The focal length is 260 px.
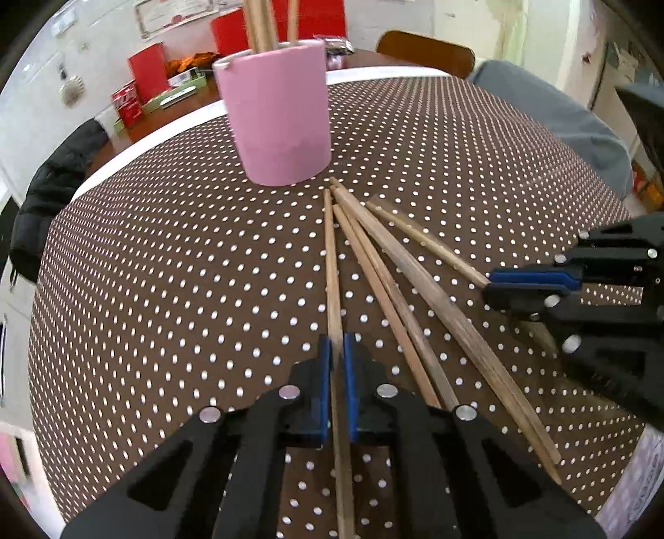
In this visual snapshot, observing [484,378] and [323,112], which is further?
[323,112]

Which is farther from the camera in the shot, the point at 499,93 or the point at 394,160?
the point at 499,93

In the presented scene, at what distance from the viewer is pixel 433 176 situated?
195 millimetres

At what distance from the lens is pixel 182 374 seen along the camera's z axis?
12.3 centimetres

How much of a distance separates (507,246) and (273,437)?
0.19 metres

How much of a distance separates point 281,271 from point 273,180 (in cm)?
8.5

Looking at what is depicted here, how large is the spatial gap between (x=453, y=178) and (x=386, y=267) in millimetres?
114

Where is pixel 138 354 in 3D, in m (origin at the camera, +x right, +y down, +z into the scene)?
(-0.132, 0.052, 0.129)

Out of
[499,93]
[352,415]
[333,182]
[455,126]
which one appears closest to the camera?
[352,415]

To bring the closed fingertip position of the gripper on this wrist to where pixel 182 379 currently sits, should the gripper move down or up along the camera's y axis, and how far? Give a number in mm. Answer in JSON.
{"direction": "down", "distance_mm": 25}

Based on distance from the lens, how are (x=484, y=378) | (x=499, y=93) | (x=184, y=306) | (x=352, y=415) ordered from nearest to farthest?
(x=352, y=415) → (x=484, y=378) → (x=184, y=306) → (x=499, y=93)

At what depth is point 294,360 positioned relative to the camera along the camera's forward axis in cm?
12.8

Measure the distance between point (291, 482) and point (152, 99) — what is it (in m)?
0.82

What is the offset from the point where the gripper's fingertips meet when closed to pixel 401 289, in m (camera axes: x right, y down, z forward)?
(0.040, -0.027, 0.014)

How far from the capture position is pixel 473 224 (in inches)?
6.59

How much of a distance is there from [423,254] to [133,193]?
31.2 cm

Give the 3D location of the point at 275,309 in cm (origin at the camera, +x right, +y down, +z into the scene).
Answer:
(-3.4, 1.9, 14.3)

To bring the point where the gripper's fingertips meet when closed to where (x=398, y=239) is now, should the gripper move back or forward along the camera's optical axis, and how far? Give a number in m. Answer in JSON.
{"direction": "forward", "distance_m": 0.031}

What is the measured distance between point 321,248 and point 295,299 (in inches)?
1.52

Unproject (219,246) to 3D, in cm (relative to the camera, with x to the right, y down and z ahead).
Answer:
(-8.3, -2.2, 17.0)

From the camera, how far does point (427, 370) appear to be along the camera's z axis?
0.389 ft

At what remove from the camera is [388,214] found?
17.0 cm

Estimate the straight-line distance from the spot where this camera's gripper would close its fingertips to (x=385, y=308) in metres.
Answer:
0.03

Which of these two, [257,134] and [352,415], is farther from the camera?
[257,134]

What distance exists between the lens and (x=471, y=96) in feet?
1.05

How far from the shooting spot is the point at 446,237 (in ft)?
0.53

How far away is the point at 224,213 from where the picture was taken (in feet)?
0.61
